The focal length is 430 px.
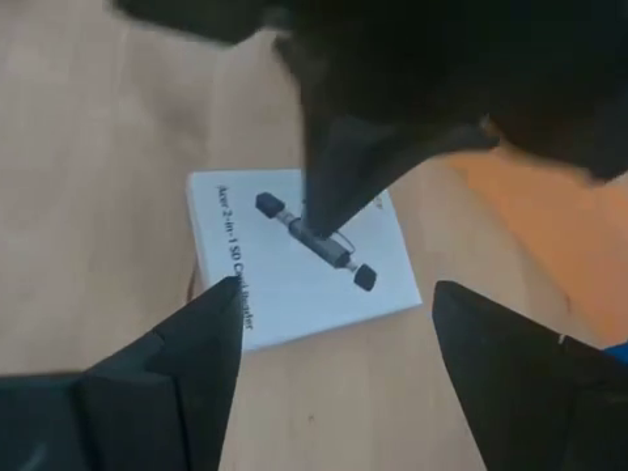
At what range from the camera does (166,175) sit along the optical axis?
0.656 feet

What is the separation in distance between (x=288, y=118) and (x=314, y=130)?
9.9 centimetres

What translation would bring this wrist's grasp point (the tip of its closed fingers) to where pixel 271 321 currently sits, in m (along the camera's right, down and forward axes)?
(-0.026, 0.020, 0.080)

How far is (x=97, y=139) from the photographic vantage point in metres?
0.188

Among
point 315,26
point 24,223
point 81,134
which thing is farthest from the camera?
point 81,134

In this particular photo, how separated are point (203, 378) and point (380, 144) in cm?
10.3

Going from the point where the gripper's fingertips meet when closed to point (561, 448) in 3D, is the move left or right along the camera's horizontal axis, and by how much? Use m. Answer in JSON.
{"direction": "right", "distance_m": 0.027}

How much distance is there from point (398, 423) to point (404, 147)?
15.1 cm

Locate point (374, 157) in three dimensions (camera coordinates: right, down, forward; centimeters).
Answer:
(2.2, -2.8, 15.3)

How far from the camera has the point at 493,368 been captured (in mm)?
75

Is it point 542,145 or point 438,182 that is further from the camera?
point 438,182

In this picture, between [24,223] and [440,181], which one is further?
[440,181]

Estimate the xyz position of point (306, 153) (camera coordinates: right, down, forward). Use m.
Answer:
(-0.003, -0.032, 0.167)

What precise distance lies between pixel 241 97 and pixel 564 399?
21.4cm

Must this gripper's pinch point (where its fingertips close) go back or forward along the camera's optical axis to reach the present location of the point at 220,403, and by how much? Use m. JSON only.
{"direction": "back", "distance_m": 0.025}

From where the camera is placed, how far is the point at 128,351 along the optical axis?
6.6 cm

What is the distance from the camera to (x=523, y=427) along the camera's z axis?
0.067m

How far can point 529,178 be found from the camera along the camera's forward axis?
0.921 feet

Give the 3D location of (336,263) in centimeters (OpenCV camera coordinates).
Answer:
(1.1, 1.4, 21.4)

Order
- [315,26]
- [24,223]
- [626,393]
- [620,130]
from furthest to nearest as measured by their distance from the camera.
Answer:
[24,223] > [315,26] > [620,130] > [626,393]

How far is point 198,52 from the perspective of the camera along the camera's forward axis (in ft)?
0.751

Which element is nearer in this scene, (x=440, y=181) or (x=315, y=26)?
(x=315, y=26)

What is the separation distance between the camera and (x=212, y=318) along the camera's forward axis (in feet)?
0.261

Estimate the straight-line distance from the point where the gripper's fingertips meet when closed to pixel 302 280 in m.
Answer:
0.094

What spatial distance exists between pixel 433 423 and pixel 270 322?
0.119 meters

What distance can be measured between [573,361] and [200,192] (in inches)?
6.23

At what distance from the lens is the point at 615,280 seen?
11.64 inches
